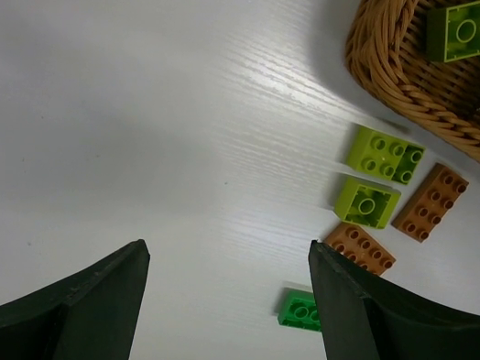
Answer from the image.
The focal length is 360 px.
Right now, the loose bricks @ (385, 154) is 6.5 inches from the gripper tips.
